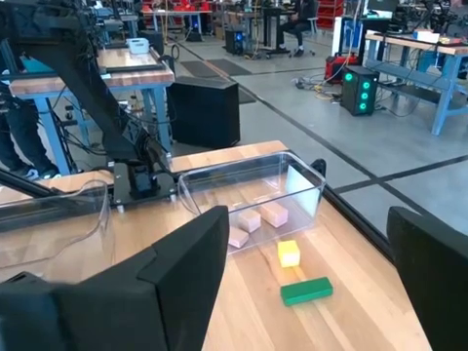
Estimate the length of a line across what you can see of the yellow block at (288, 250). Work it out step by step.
Physical size ≈ 4.1 cm
Opposite edges: (287, 241), (290, 266)
Size in pixels = √((290 − 287)² + (266 − 241)²) = 25 px
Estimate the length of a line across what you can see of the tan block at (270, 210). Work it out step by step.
Physical size ≈ 5.4 cm
Opposite edges: (262, 205), (285, 221)
Size in pixels = √((285 − 262)² + (221 − 205)²) = 28 px
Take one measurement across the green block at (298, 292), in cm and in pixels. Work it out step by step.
Physical size ≈ 7.6 cm
Opposite edges: (282, 297), (330, 284)
Size in pixels = √((330 − 282)² + (297 − 284)²) = 50 px
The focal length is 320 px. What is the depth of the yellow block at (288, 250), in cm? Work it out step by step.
Depth = focal length × physical size ÷ size in pixels = 320 × 4.1 ÷ 25 = 52.5 cm
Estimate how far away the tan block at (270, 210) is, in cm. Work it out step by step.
Depth = focal length × physical size ÷ size in pixels = 320 × 5.4 ÷ 28 = 61.7 cm
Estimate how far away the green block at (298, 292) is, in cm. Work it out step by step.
Depth = focal length × physical size ÷ size in pixels = 320 × 7.6 ÷ 50 = 48.6 cm
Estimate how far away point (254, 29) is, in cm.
576.8
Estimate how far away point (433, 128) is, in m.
3.216
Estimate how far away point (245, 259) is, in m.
0.531
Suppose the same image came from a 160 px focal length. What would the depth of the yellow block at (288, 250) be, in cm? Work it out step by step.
Depth = focal length × physical size ÷ size in pixels = 160 × 4.1 ÷ 25 = 26.2 cm
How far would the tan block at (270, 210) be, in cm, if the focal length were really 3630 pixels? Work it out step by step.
Depth = focal length × physical size ÷ size in pixels = 3630 × 5.4 ÷ 28 = 700.1 cm
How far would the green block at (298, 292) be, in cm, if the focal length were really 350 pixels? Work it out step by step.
Depth = focal length × physical size ÷ size in pixels = 350 × 7.6 ÷ 50 = 53.2 cm
